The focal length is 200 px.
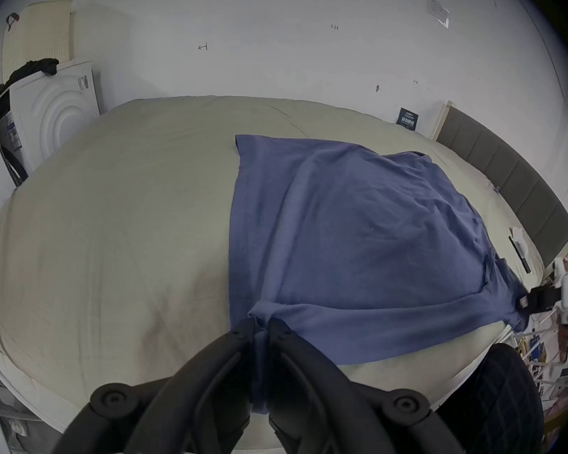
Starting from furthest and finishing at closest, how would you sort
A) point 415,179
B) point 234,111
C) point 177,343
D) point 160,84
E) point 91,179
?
point 160,84 → point 234,111 → point 415,179 → point 91,179 → point 177,343

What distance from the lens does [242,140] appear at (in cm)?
36.6

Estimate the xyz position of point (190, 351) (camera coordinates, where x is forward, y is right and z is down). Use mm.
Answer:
(131, -75, 103)

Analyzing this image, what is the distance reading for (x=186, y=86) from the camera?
0.800 meters

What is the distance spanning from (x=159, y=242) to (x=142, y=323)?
9.5 cm

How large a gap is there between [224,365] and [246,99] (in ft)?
3.064

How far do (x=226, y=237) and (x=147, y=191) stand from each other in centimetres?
15.7

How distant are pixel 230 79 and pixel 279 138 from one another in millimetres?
759

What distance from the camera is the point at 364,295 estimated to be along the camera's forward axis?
0.637 ft

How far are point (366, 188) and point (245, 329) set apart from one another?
0.310m

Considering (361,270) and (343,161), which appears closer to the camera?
(361,270)

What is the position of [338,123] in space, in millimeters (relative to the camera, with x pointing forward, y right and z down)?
(638, 197, -365)

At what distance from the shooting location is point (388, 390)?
12.8 centimetres

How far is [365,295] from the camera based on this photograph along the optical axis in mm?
194

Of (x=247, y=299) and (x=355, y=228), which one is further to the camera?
(x=355, y=228)

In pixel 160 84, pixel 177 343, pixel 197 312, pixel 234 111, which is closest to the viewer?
pixel 177 343

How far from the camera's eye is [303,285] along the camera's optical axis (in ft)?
0.633

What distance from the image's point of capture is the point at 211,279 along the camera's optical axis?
18.0 cm

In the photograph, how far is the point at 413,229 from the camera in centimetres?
27.5

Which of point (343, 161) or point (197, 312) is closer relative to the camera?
point (197, 312)

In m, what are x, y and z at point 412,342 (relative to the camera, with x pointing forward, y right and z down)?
(0.154, 0.134, 0.113)

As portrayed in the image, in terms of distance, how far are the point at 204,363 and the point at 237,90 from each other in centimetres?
114.1

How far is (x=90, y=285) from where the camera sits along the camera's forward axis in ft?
0.459
